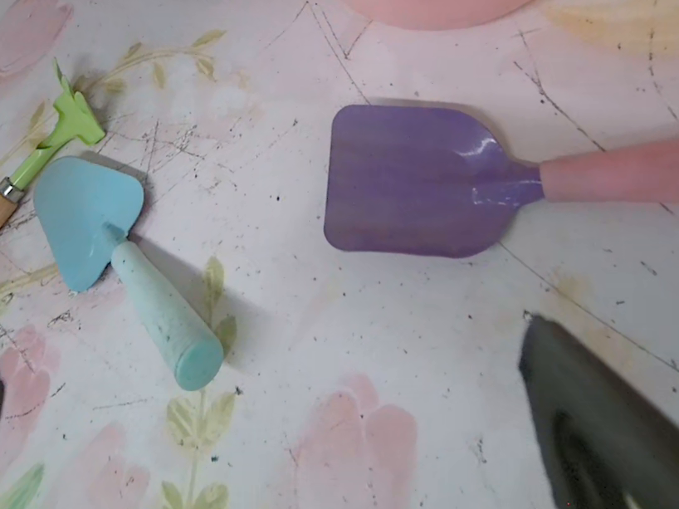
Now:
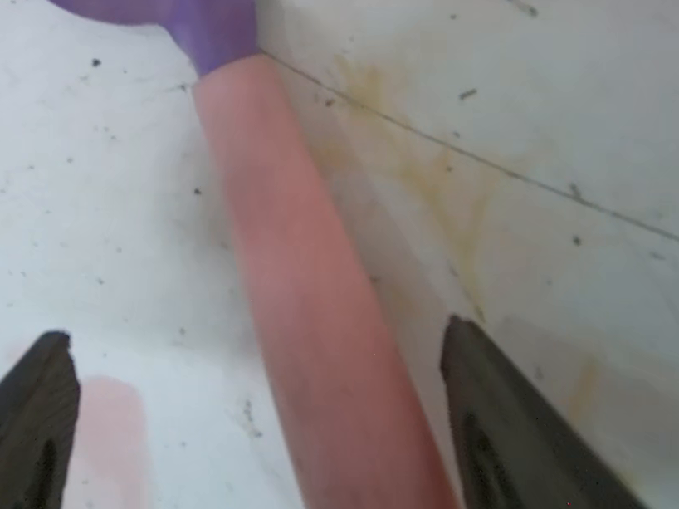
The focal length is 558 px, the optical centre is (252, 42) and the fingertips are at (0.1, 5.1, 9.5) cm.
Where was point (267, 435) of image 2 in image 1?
[489, 462]
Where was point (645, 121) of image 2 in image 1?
out of view
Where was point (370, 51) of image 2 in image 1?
[572, 271]
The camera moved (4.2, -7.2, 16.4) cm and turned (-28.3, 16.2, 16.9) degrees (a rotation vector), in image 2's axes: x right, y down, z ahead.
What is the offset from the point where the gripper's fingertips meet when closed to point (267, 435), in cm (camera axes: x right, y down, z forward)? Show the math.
Same point in image 1: (489, 462)
Lens distortion: small
Corrected for the turn = (489, 462) rotated by (28.3, -16.2, -16.9) degrees = (343, 70)
Disparity in y = 70 - 435 = -365 px
Pixels from centre = 70 - 42 = 28 px
Depth = (focal length × move down - pixels from centre × move ahead) / disparity = (558 × (-7.2) - 28 × 16.4) / (-365) = (-4017.6 - 459.2) / (-365) = -4476.8 / (-365) = 12.3 cm
Right of the camera ≈ 0.3 cm
Down from the camera ≈ 8.1 cm
From the fingertips = (right, down, depth) - fingertips = (0.3, 8.1, 12.3) - (0.1, 5.1, 9.5) = (0.2, 3.0, 2.8) cm
Between the fingers? no
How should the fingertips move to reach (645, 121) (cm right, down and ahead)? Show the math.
Same point in image 1: out of view, so can't triangulate
Estimated depth ≈ 9.6 cm
Right of the camera = (x - centre x) × depth / focal length = (645 - 252) × 9.6 / 558 = 6.8 cm
Down from the camera = (y - centre y) × depth / focal length = (121 - 42) × 9.6 / 558 = 1.4 cm
From the fingertips = (right, down, depth) - fingertips = (6.8, 1.4, 9.6) - (0.1, 5.1, 9.5) = (6.7, -3.7, 0.1) cm
Between the fingers? no
